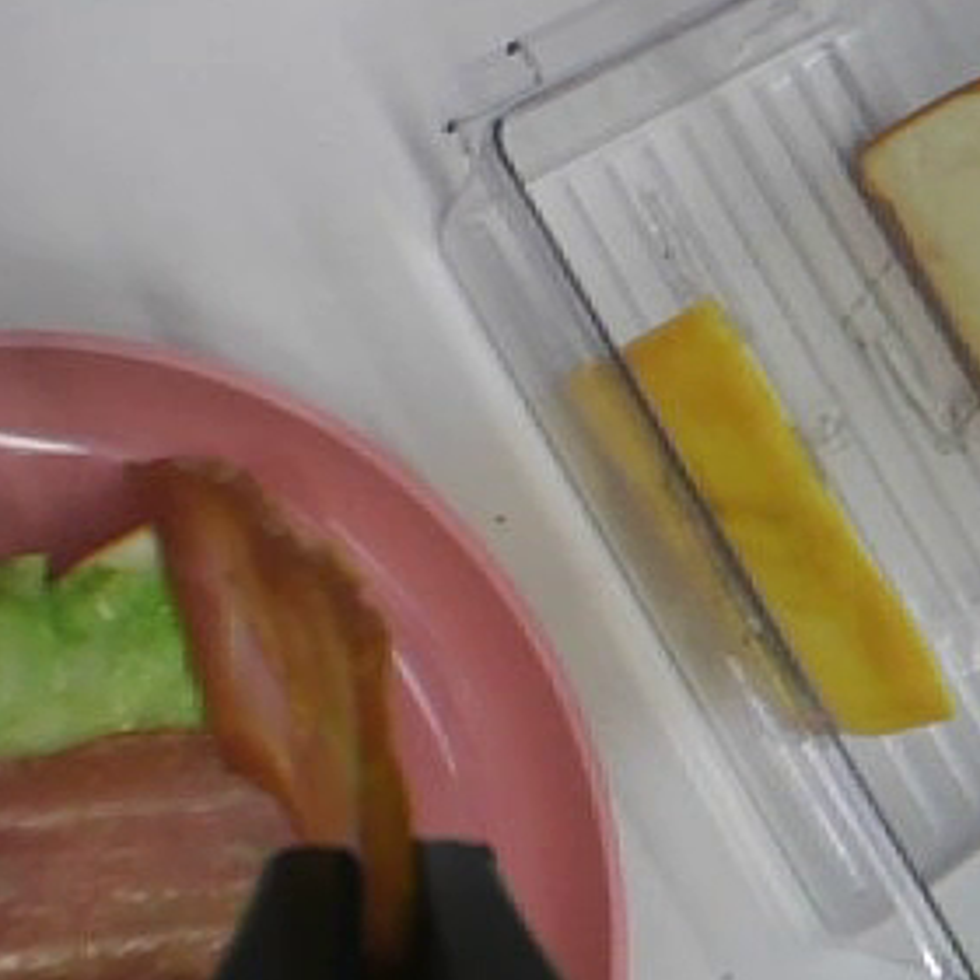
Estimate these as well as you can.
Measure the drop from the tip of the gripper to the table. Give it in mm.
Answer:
207 millimetres.
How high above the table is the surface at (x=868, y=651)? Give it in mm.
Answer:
72 millimetres.
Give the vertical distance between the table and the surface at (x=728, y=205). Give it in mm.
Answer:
0 millimetres.
